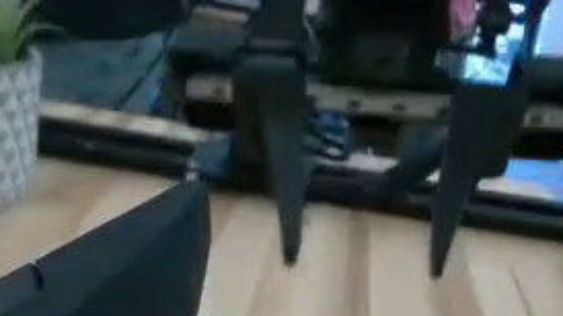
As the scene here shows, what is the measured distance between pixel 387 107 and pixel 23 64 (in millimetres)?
374

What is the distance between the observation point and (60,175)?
2.213 ft

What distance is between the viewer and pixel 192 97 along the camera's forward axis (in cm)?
30.4

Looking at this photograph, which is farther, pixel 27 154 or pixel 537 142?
pixel 27 154

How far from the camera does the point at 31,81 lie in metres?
0.579

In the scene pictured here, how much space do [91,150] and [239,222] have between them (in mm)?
190

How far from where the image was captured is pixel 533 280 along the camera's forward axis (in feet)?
1.946

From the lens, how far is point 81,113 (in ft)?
2.738

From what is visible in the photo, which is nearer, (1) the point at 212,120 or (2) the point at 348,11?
(2) the point at 348,11

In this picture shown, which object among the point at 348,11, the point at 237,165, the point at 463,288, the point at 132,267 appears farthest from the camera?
the point at 237,165

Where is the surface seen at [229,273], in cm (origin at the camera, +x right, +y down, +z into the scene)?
(-3.9, 8.9, 53.4)

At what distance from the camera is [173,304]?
94mm

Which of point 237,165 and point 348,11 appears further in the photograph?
point 237,165

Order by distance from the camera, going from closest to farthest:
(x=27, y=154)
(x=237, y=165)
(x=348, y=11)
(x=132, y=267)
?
(x=132, y=267) < (x=348, y=11) < (x=27, y=154) < (x=237, y=165)

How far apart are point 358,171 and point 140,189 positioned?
231 millimetres

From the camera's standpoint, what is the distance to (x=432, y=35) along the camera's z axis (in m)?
0.283

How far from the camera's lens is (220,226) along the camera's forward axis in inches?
24.08

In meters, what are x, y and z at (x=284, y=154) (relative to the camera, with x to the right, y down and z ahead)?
(0.002, -0.002, 0.270)

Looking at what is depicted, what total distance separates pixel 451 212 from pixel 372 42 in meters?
0.080

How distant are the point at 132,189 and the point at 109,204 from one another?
4.0cm

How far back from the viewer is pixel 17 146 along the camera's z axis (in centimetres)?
58.3

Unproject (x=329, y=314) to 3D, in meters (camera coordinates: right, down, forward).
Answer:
(0.037, 0.113, 0.497)

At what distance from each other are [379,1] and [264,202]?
427 mm
